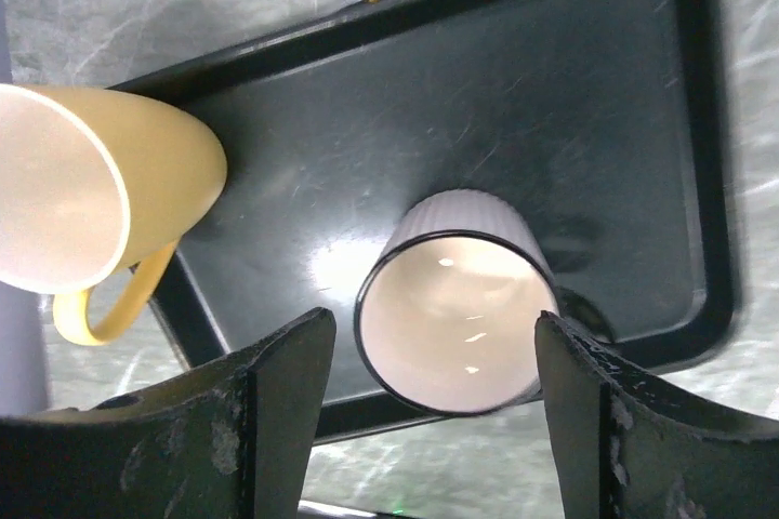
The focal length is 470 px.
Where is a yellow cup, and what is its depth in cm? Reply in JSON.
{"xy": [110, 162], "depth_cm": 17.2}
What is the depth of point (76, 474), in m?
0.051
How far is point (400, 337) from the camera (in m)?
0.214
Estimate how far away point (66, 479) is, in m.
0.050
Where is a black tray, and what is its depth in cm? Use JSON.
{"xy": [543, 102], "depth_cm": 25.6}
